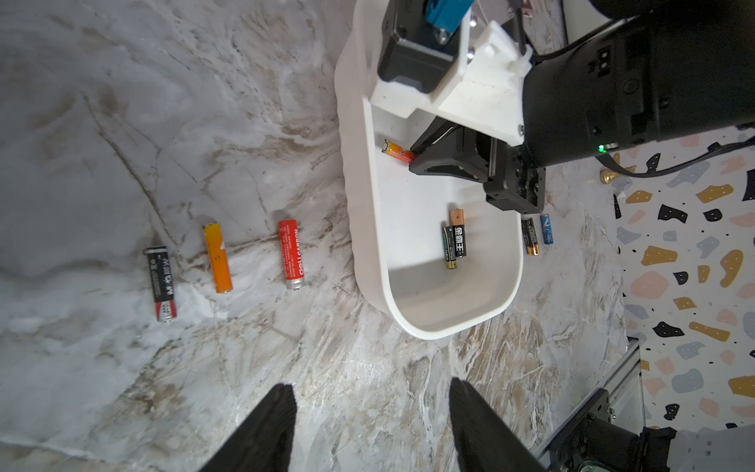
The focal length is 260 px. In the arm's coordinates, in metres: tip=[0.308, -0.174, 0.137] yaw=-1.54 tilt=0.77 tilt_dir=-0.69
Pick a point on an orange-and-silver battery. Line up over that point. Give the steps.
Orange-and-silver battery: at (213, 235)
Going straight down, the gripper lands at: (283, 328)
Gap right in the picture ≈ -0.049 m
Gap up in the picture ≈ 0.064 m
Picture right, in the arm's axes = (cos(yaw), sin(yaw)) = (cos(-1.54), sin(-1.54)) = (0.031, -1.000)
Picture up, in the arm's axes = (-sin(yaw), cos(yaw)) = (1.000, 0.031)
Move = gap right × picture right + gap up × picture up = -0.049 × (0.031, -1.000) + 0.064 × (1.000, 0.031) = (0.062, 0.051) m
New position = tip + move = (0.308, -0.174) + (0.062, 0.051) = (0.370, -0.123) m
Distance to move = √(0.062² + 0.051²) = 0.080 m
Already lined up (within 0.02 m)? 0.080 ≥ 0.02, so no
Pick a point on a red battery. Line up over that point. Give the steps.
Red battery: at (287, 227)
Going straight down, the gripper lands at: (283, 328)
Gap right in the picture ≈ -0.003 m
Gap up in the picture ≈ 0.071 m
Picture right, in the arm's axes = (cos(yaw), sin(yaw)) = (cos(-1.54), sin(-1.54)) = (0.031, -1.000)
Picture up, in the arm's axes = (-sin(yaw), cos(yaw)) = (1.000, 0.031)
Move = gap right × picture right + gap up × picture up = -0.003 × (0.031, -1.000) + 0.071 × (1.000, 0.031) = (0.071, 0.005) m
New position = tip + move = (0.308, -0.174) + (0.071, 0.005) = (0.379, -0.169) m
Distance to move = √(0.071² + 0.005²) = 0.071 m
Already lined up (within 0.02 m)? 0.071 ≥ 0.02, so no
